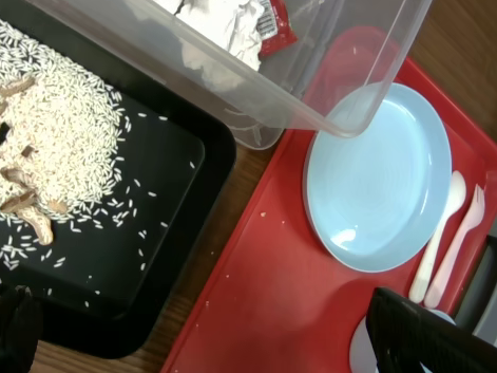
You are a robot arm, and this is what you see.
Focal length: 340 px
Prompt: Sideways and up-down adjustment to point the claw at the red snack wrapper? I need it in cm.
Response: 5.8 centimetres right and 6.2 centimetres up to line up with the red snack wrapper.

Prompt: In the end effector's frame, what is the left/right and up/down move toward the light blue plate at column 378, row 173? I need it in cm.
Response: The alignment correction needed for the light blue plate at column 378, row 173 in the tool frame is 17.9 centimetres right and 7.3 centimetres down.

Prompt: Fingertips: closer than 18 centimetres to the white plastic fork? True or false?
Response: False

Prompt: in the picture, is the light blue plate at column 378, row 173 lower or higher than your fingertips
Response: In the picture, the light blue plate at column 378, row 173 appears higher than the fingertips.

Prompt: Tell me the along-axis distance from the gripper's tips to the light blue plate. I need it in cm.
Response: 25.1 centimetres in the pointing direction.

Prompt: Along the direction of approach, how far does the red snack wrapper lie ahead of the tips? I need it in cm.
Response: 24.1 centimetres from the fingertips.

